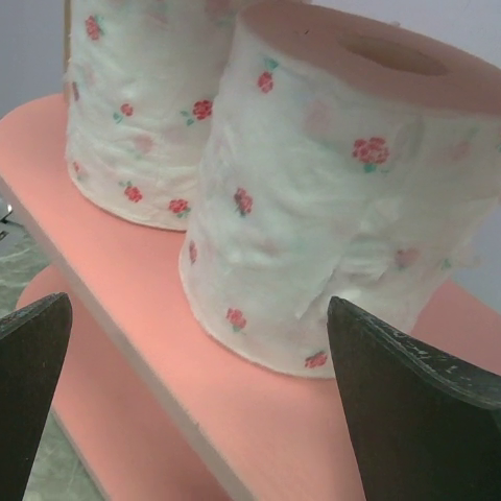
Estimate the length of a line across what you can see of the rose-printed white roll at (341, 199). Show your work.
Actual size ≈ 9.5 cm
Opposite edges: (202, 161), (471, 236)
Size in the image = √((471 - 202)² + (236 - 161)²) = 279 px
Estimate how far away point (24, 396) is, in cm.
11.4
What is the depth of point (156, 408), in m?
0.34
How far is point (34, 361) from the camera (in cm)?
12.0
